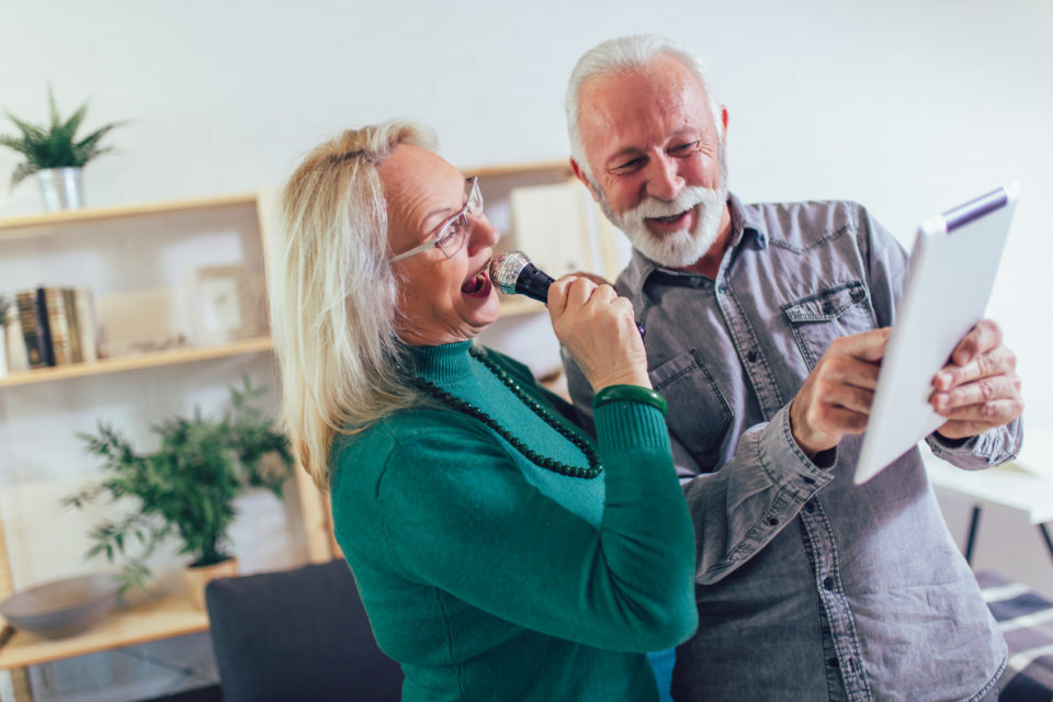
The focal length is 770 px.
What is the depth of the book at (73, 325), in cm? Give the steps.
Endpoints: (69, 287), (77, 363)
True size ≈ 24.0 cm
Size in the image = √((77 - 69)² + (363 - 287)²) = 76 px
Distance = focal length × true size / size in the image = 770 × 24.0 / 76 = 243.2 cm
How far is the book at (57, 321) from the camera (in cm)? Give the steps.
Endpoints: (52, 286), (64, 365)
True size ≈ 24.7 cm
Size in the image = √((64 - 52)² + (365 - 286)²) = 80 px
Distance = focal length × true size / size in the image = 770 × 24.7 / 80 = 237.7 cm
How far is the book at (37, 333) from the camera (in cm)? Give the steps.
Endpoints: (29, 290), (40, 367)
True size ≈ 23.8 cm
Size in the image = √((40 - 29)² + (367 - 290)²) = 78 px
Distance = focal length × true size / size in the image = 770 × 23.8 / 78 = 234.9 cm
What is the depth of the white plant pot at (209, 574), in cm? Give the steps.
Endpoints: (185, 584), (238, 573)
True size ≈ 17.3 cm
Size in the image = √((238 - 185)² + (584 - 573)²) = 54 px
Distance = focal length × true size / size in the image = 770 × 17.3 / 54 = 246.7 cm
